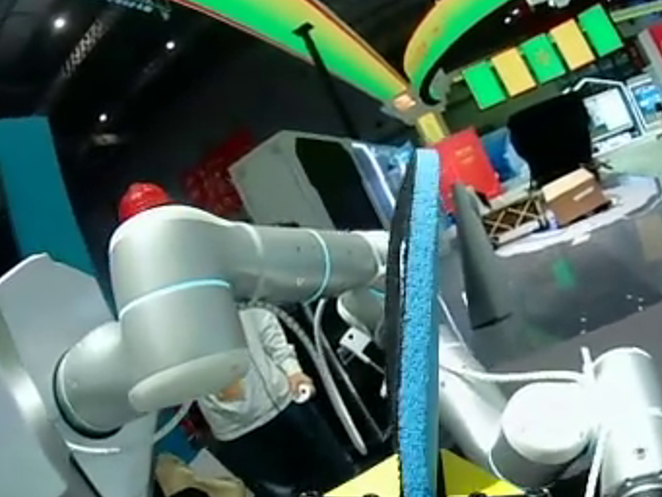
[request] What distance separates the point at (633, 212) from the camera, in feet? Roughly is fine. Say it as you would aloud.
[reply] Thirteen feet
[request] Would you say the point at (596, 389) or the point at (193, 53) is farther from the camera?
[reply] The point at (193, 53)
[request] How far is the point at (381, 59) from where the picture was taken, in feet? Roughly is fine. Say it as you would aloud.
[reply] Twenty-three feet
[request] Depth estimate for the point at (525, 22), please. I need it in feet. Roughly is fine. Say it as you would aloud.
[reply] Twenty feet
